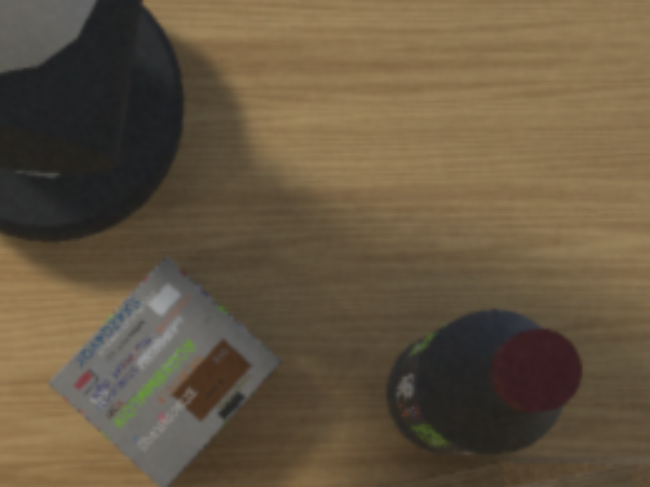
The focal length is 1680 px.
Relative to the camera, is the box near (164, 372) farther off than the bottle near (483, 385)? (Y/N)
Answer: Y.
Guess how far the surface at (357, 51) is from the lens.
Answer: 86.0 cm.
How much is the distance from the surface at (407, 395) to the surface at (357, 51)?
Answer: 19.7 cm.
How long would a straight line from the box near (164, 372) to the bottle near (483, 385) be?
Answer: 20.7 cm.
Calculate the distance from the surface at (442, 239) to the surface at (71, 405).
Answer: 20.3 cm.
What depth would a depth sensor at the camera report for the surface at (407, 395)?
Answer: 75.5 cm.
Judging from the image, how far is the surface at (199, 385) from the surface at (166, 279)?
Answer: 5.3 cm.
